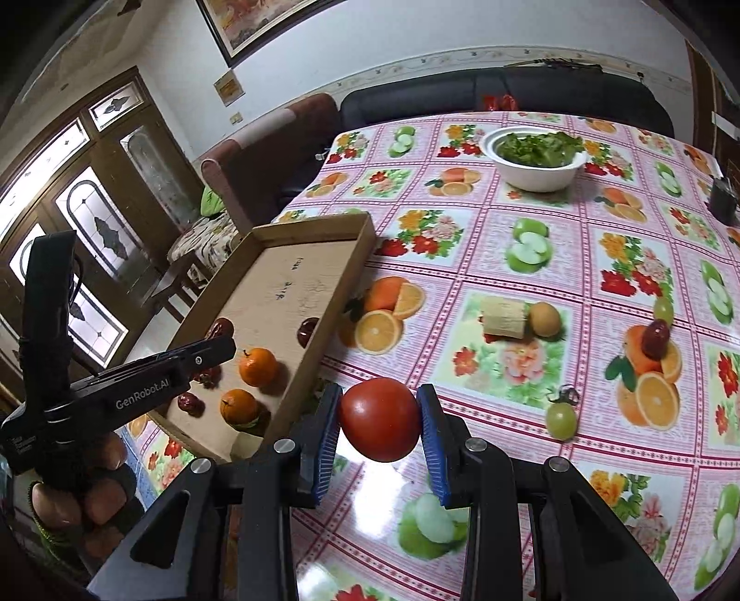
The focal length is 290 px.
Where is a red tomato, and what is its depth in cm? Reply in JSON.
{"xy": [379, 412], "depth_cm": 10.1}
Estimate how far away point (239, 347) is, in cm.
28.6
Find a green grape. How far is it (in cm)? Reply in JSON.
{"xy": [561, 420], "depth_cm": 13.9}
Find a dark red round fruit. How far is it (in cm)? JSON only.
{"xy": [306, 328], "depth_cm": 24.2}
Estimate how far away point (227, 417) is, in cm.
20.1
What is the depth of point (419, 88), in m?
1.108
